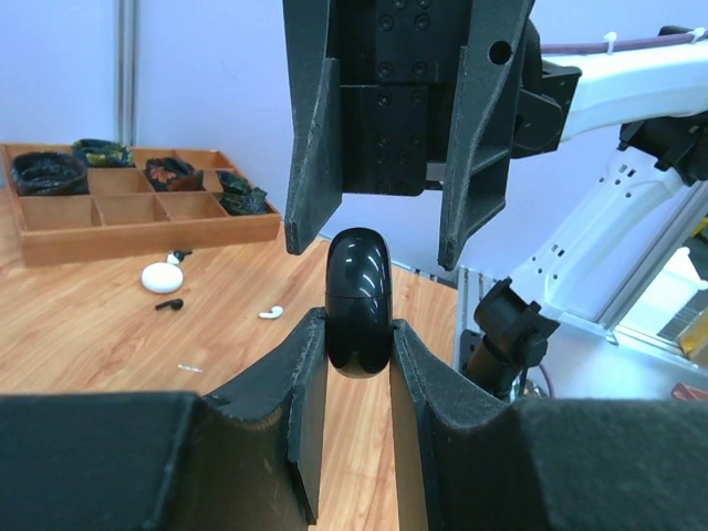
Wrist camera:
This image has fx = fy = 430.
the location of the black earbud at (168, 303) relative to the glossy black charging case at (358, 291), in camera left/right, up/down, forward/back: 23.6 cm left, 3.6 cm down and 40.7 cm forward
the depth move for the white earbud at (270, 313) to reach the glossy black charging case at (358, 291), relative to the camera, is closer
